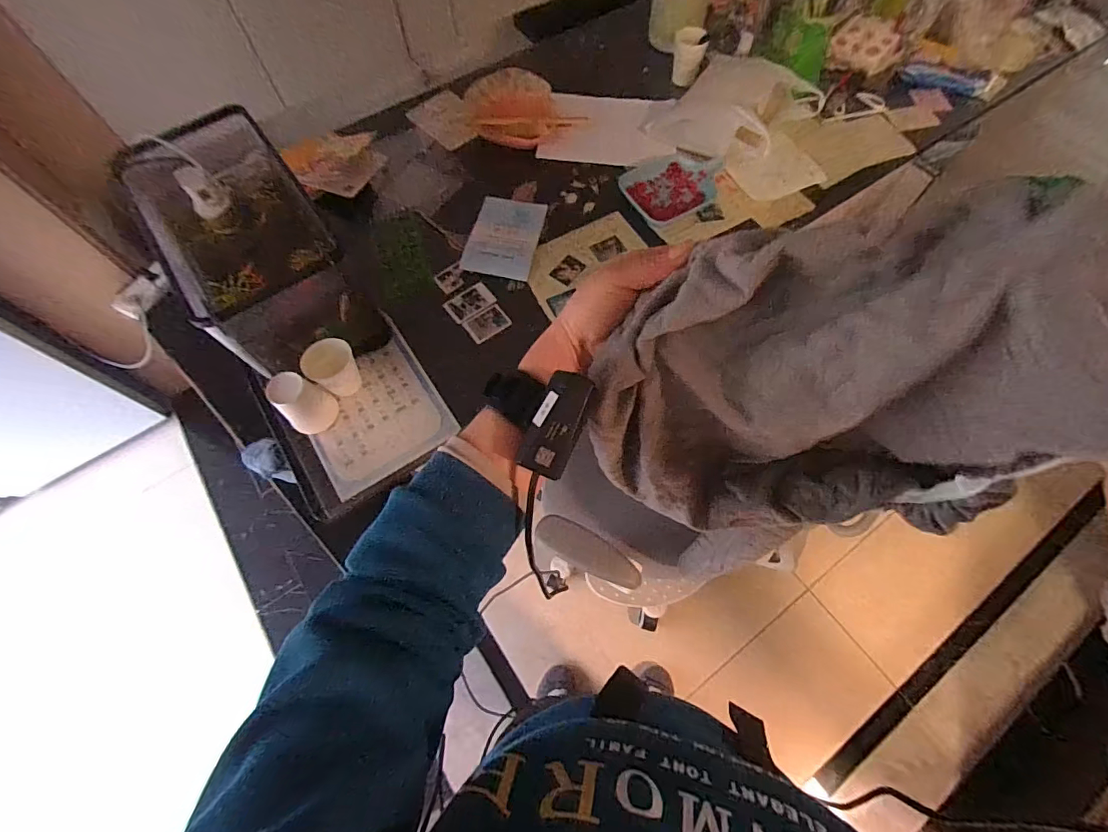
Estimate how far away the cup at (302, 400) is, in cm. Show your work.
Edges: (268, 381), (333, 425)
True span ≈ 12.5 cm
Apparent span = √((333 − 268)² + (425 − 381)²) = 78 px
Focal length ≈ 470 px
Depth = focal length × true span ÷ apparent span = 470 × 12.5 ÷ 78 = 75.3 cm
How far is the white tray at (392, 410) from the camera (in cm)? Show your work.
Edges: (315, 454), (431, 379)
True span ≈ 23.1 cm
Apparent span = √((431 − 315)² + (454 − 379)²) = 138 px
Depth = focal length × true span ÷ apparent span = 470 × 23.1 ÷ 138 = 78.7 cm
